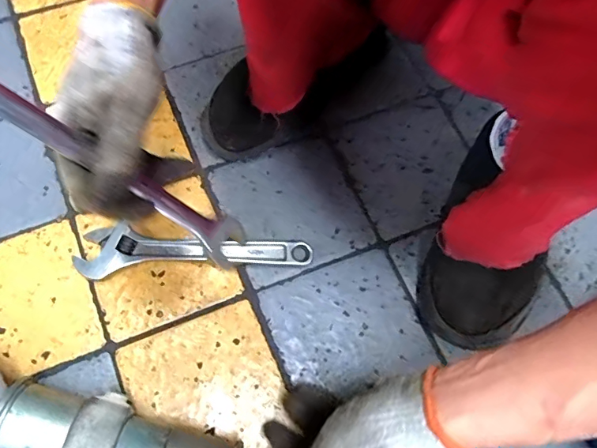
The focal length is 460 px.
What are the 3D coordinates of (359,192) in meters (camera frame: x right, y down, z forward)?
(0.067, -0.038, 0.552)

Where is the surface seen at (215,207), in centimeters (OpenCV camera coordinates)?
(-9.6, -1.9, 51.6)

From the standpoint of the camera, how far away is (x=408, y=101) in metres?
0.614

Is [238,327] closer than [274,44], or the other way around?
[274,44]

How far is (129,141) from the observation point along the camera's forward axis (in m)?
0.282

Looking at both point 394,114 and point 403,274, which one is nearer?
point 403,274

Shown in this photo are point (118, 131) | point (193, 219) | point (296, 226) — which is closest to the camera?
point (118, 131)

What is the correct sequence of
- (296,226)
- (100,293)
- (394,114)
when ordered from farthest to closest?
(394,114) > (296,226) > (100,293)

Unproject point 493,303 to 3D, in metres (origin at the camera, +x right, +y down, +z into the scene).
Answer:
(0.180, 0.074, 0.473)

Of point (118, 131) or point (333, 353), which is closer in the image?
point (118, 131)

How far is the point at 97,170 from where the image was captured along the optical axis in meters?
0.269

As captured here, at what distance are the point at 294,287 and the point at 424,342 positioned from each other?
14.5cm

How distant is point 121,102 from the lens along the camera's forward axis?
27.8 centimetres

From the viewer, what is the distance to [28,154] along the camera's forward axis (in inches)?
19.66

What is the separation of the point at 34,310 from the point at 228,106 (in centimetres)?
30.7

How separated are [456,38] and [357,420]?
1.085 ft

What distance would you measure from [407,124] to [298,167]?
153 mm

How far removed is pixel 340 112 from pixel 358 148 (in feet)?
0.167

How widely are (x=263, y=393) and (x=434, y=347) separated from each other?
0.606ft

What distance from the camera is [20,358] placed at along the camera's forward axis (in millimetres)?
425

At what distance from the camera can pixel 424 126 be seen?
0.604m

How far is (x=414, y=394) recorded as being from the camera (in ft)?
1.164

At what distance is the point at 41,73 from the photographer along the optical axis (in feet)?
1.776
